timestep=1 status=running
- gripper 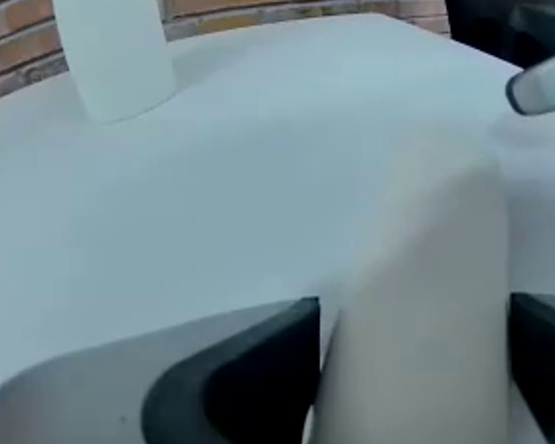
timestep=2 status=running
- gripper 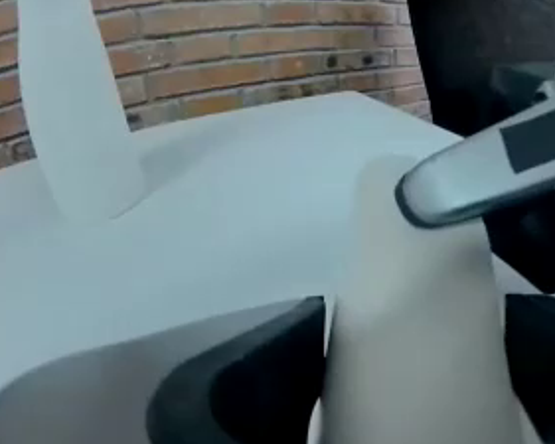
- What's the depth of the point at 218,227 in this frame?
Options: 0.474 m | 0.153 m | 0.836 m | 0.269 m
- 0.269 m
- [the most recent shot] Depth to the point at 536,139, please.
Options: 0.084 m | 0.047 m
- 0.084 m
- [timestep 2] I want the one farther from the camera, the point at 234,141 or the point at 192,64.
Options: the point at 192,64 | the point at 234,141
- the point at 192,64
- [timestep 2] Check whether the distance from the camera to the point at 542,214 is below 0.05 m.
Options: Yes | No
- No
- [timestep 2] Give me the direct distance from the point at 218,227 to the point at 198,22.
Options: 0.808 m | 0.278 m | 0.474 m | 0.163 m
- 0.474 m
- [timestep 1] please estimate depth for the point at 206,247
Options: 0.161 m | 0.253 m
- 0.161 m
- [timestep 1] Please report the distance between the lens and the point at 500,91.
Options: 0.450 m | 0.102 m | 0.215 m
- 0.215 m
